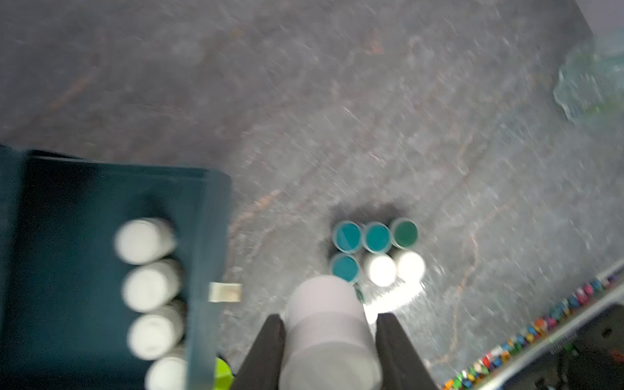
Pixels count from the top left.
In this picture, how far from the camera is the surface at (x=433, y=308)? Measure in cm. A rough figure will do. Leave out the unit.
33
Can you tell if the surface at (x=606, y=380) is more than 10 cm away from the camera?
Yep.
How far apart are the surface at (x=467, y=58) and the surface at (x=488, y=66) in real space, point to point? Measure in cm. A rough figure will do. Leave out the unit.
3
